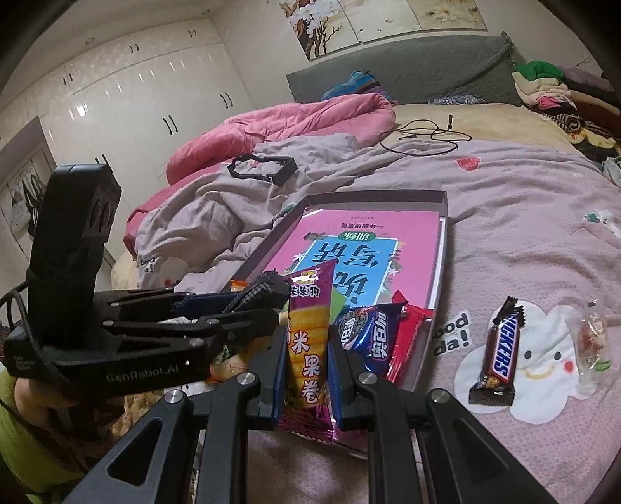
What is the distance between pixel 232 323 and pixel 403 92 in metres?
2.107

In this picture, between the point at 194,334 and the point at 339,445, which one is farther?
the point at 339,445

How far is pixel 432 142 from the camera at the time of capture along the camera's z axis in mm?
502

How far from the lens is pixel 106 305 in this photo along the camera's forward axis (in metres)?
0.119

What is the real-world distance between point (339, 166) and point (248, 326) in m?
0.452

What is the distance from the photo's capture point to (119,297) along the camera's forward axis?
0.443ft

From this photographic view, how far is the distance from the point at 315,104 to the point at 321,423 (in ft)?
3.786

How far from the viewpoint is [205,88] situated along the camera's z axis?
187.6 cm

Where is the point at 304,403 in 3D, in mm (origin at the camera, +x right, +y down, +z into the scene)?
(-2, 59, 94)

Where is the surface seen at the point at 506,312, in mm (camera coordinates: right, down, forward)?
(150, 31, 131)

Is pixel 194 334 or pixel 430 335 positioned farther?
pixel 430 335

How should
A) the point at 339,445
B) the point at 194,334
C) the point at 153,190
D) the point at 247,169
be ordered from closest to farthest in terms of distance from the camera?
1. the point at 194,334
2. the point at 339,445
3. the point at 247,169
4. the point at 153,190

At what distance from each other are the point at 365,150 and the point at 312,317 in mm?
562

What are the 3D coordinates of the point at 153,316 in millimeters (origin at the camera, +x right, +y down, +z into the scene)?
(-114, 34, 148)

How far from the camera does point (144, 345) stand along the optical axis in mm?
83

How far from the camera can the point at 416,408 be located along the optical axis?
0.212 ft

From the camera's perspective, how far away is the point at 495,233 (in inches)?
8.33

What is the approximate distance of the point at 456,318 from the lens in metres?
0.170

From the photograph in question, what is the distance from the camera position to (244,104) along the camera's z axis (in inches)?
91.44

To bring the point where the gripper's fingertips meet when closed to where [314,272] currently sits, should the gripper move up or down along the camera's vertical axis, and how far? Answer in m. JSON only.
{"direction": "up", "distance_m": 0.036}

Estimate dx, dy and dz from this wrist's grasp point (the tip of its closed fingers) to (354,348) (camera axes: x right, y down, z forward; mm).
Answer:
(29, 13, 15)

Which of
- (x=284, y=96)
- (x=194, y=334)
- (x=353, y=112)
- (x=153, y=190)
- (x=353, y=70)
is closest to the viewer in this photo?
(x=194, y=334)

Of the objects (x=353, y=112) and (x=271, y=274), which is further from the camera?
(x=353, y=112)

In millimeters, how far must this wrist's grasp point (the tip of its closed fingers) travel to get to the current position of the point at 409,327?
79

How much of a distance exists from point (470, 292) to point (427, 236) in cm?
9.4

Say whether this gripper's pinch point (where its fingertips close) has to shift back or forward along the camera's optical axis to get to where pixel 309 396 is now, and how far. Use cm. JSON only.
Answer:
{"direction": "back", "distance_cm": 3.4}

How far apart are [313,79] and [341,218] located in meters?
2.257
